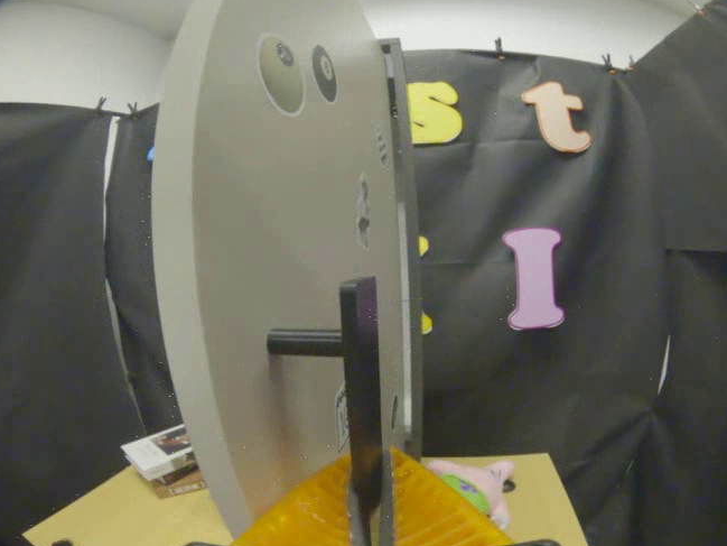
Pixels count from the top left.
> How far back from the lens is the wooden table at (129, 533) in inches? Answer in a sentence.
The distance from the camera to the wooden table at (129, 533) is 17.2 inches.
> How far back from the lens is the spot at pixel (620, 514) in inches? Answer in a sentence.
The distance from the camera to the spot at pixel (620, 514) is 27.3 inches.
> How far back from the lens is the spot at pixel (363, 452) in inches? Answer in a sentence.
The distance from the camera to the spot at pixel (363, 452) is 4.4 inches.
> How far back from the lens is the spot at pixel (435, 279) in inches? Answer in a sentence.
The distance from the camera to the spot at pixel (435, 279) is 36.8 inches.
> How far back from the lens is the spot at pixel (496, 423) in inches? Answer in a sentence.
The distance from the camera to the spot at pixel (496, 423) is 35.4 inches.
> How far back from the lens is the spot at pixel (488, 270) in inches? Answer in a sentence.
The distance from the camera to the spot at pixel (488, 270) is 35.6 inches.
> Along the viewing direction, how far away is the spot at pixel (598, 308) in inches? Answer in a sentence.
The spot at pixel (598, 308) has a depth from the camera of 32.7 inches.
> So how far away from us is the spot at pixel (457, 343) in this picture in inches? Answer in a sentence.
The spot at pixel (457, 343) lies at roughly 36.4 inches from the camera.
